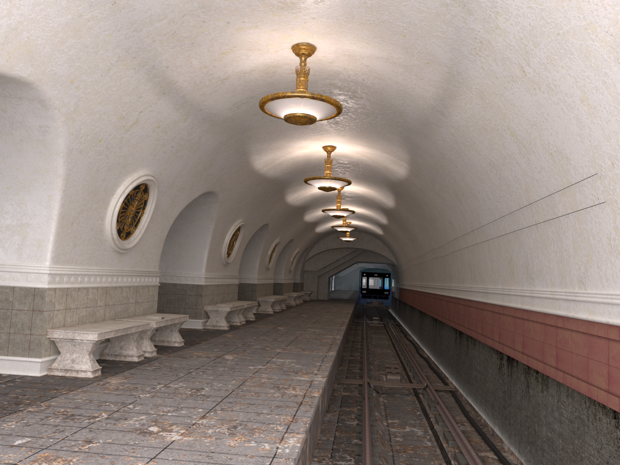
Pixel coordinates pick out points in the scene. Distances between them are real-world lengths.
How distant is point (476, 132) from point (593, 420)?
3418mm

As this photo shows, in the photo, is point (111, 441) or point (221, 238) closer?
point (111, 441)

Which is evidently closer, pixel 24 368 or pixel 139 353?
pixel 24 368

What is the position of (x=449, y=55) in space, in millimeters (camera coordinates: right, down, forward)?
(1416, -1797, 5449)

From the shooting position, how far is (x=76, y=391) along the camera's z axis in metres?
5.31

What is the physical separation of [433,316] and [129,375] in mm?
10905

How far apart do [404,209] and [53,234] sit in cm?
1071

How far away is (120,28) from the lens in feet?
16.7

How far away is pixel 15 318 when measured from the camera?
6.06m

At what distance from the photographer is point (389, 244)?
27582 millimetres

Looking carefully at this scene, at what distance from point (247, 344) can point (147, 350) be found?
7.32ft

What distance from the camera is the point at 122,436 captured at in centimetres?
394

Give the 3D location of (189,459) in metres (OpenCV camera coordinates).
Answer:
(-0.79, 1.49, 3.53)

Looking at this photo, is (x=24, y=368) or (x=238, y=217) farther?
(x=238, y=217)

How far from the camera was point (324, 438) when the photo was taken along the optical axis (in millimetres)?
7612

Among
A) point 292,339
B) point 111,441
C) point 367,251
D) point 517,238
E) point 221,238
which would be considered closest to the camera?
point 111,441

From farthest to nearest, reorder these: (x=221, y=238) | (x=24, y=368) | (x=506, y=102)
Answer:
(x=221, y=238)
(x=24, y=368)
(x=506, y=102)

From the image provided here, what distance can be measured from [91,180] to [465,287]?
23.9ft

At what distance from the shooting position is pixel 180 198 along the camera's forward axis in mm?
9370

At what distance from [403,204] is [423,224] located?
0.85 m

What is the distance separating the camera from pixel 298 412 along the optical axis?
490 cm

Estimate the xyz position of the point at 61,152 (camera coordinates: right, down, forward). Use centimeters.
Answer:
(-267, -86, 577)

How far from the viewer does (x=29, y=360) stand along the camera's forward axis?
5975mm
